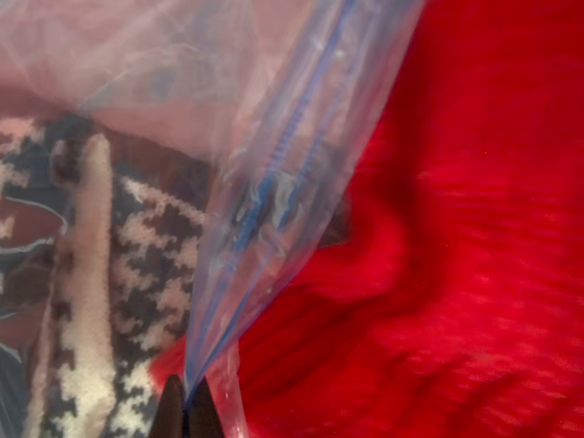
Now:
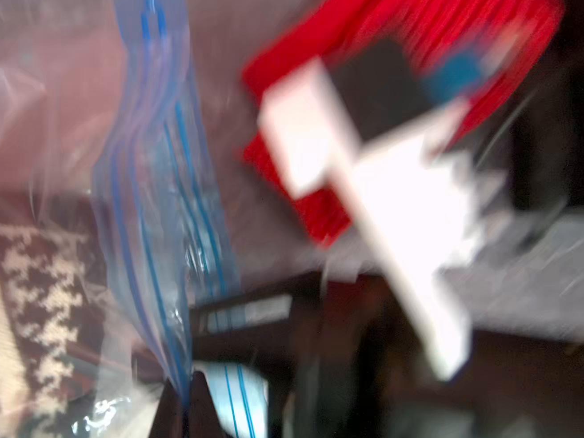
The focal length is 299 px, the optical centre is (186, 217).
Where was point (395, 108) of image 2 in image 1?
moved
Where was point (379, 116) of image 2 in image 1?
moved
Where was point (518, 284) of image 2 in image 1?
out of view
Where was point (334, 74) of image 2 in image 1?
moved
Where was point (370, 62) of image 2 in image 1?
moved
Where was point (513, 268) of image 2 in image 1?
out of view
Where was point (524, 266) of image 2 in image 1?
out of view
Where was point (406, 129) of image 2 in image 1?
moved
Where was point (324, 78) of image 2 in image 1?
moved
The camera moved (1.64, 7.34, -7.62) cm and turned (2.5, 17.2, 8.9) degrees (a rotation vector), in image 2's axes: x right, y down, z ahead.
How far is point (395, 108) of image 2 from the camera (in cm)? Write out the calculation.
Match in image 1: it moved, so can't triangulate
Depth: about 9.2 cm
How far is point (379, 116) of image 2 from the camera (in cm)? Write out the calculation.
Match in image 1: it moved, so can't triangulate
Depth: about 9.3 cm
